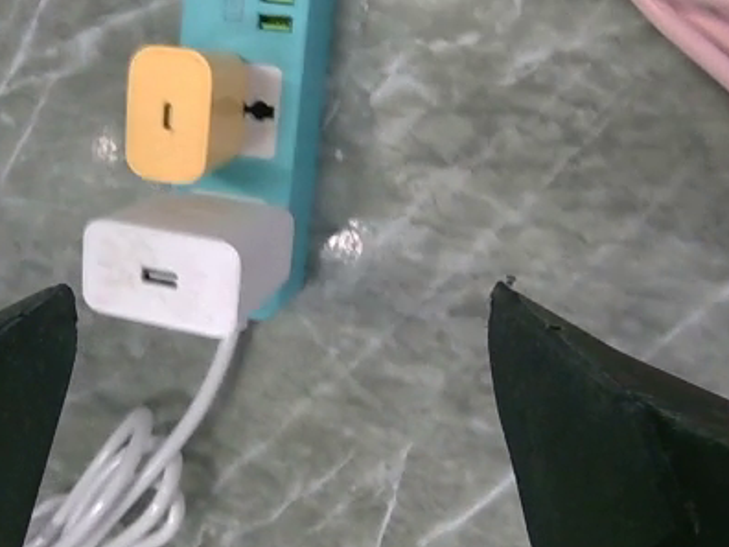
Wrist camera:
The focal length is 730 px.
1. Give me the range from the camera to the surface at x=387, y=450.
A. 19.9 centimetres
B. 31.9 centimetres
B
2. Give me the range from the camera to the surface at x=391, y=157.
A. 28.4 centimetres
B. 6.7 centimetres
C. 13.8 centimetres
A
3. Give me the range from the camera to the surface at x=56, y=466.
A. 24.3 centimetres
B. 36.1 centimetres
B
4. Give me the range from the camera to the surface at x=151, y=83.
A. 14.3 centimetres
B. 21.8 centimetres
B
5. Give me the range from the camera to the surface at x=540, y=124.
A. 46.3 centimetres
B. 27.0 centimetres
B
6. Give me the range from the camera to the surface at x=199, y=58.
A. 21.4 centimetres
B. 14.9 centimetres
A
